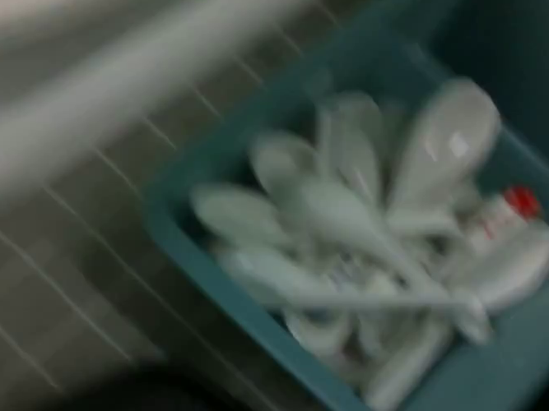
The spoon located at column 454, row 132 measures 4.4 cm across.
At its longest, the spoon located at column 454, row 132 measures roughly 8.2 cm.
